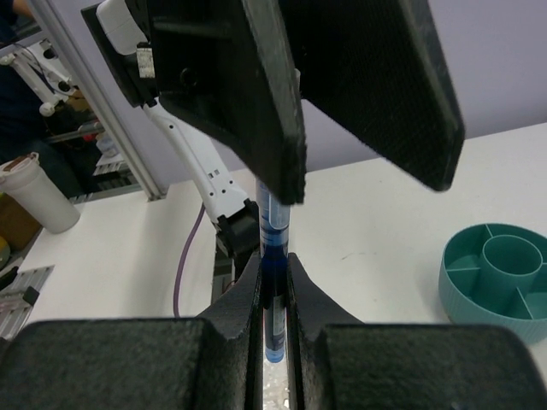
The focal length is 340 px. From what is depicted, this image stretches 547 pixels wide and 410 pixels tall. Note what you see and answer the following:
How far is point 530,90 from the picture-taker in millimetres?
738

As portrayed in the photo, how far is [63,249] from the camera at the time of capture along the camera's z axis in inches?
30.49

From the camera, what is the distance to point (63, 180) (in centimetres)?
138.7

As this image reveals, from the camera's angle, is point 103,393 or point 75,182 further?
point 75,182

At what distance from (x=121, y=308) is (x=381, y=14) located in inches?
26.23

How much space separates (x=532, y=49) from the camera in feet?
2.216

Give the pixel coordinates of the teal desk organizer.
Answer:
(479, 299)

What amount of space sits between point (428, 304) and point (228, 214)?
330 mm

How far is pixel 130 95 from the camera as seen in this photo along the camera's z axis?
0.437m

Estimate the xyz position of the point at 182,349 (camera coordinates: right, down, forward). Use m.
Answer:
(-0.009, 0.013, 0.032)

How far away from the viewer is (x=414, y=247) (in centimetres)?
58.1

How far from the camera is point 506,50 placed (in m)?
0.674

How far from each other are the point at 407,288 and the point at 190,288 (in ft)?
1.235

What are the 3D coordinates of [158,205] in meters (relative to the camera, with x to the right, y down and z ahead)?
(-0.294, -0.012, 0.812)

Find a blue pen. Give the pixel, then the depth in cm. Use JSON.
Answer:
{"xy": [273, 243], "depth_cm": 11.8}

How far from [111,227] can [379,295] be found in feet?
2.044

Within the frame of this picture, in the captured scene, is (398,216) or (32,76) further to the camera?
(32,76)

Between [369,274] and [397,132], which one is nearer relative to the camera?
[397,132]

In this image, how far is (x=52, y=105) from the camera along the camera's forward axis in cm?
127.2
